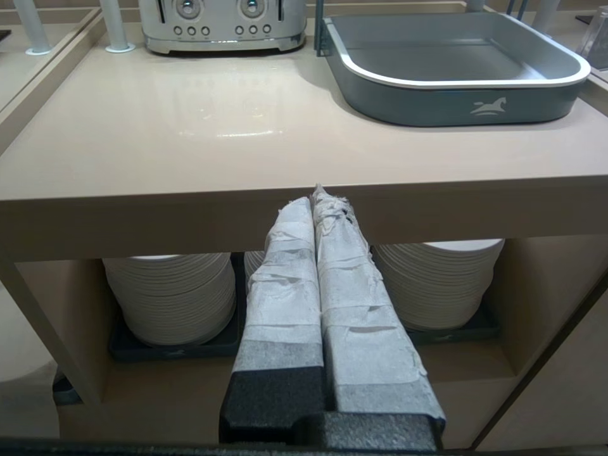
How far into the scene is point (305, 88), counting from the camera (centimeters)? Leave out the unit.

62.8

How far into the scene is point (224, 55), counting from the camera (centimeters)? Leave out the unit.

73.7

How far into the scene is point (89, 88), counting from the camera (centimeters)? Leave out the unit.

61.8

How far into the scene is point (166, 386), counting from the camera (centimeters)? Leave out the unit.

75.4

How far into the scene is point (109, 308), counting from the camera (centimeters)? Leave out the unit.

78.0

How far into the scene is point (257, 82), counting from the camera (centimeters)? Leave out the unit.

64.7

